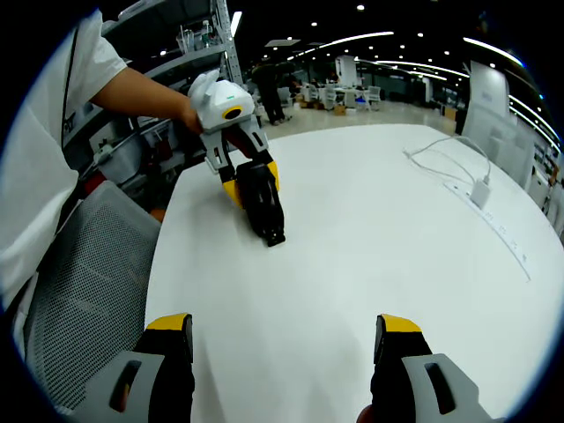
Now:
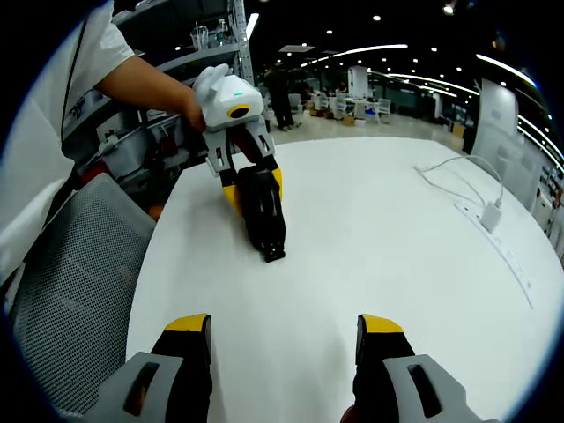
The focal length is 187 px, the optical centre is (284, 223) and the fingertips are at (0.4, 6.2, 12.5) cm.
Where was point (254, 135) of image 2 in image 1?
[248, 133]
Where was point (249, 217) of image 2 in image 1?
[250, 208]
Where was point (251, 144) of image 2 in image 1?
[246, 141]
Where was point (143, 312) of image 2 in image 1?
[157, 306]
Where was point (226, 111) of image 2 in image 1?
[221, 113]
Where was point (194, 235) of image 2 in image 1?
[198, 232]
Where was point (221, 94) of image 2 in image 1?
[215, 99]
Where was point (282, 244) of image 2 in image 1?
[282, 229]
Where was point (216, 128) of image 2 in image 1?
[212, 129]
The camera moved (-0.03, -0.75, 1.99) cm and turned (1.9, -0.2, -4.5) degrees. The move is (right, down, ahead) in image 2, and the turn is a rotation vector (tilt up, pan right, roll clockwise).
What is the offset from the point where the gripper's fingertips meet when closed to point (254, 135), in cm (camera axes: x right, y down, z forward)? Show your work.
Same point in image 1: (248, 133)
Lens distortion: small
Without the rotation = (248, 133) rotated by (-1.9, 0.2, 4.5) degrees = (256, 138)
Parallax in y = 138 - 135 = 3 px, too small to triangulate
Depth by eye: about 24.0 cm
Right of the camera: about -4.3 cm
Down from the camera: about -12.5 cm
From the fingertips = (right, down, depth) - fingertips = (-4.3, -12.5, 24.0) - (0.4, 6.2, 12.5) = (-4.7, -18.7, 11.5) cm
Would the fingertips close on that exact spot? no
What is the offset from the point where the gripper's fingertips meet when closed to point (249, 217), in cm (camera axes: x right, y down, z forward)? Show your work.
Same point in image 1: (250, 208)
Lens distortion: small
Without the rotation = (250, 208) rotated by (-1.9, 0.2, 4.5) degrees = (252, 212)
Parallax in y = 212 - 217 = -5 px, too small to triangulate
Depth by eye: about 21.9 cm
Right of the camera = (x - centre x) * depth / focal length = (249 - 284) * 21.9 / 187 = -4.1 cm
Down from the camera = (y - centre y) * depth / focal length = (217 - 223) * 21.9 / 187 = -0.7 cm
From the fingertips = (right, down, depth) - fingertips = (-4.1, -0.7, 21.9) - (0.4, 6.2, 12.5) = (-4.5, -6.9, 9.4) cm
Would the fingertips close on that exact spot? no
